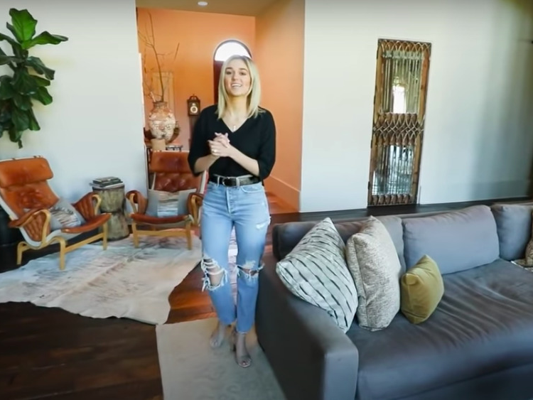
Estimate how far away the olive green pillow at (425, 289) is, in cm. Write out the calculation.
Edges: (422, 256), (422, 322)
Real span ≈ 29.3 cm
Span in the image = 322 - 256 = 66 px
Focal length ≈ 380 px
Depth = focal length · real span / span in the image = 380 · 29.3 / 66 = 168.7 cm
